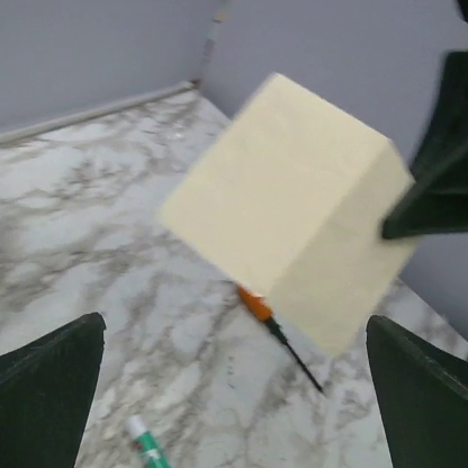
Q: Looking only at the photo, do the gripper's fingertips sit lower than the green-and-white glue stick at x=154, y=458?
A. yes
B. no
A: B
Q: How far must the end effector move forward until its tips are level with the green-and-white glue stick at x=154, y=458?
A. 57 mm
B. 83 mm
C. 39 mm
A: A
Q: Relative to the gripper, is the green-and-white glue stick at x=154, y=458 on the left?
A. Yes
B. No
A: A
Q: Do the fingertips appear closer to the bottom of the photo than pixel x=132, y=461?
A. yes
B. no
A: B
